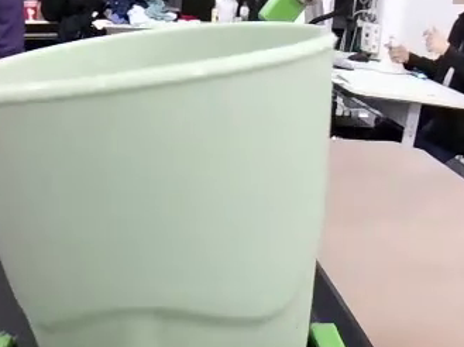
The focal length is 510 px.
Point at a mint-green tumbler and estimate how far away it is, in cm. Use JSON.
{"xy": [148, 165], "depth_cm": 7.5}
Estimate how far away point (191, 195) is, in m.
0.078
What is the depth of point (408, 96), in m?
1.595
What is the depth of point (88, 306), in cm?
9.0
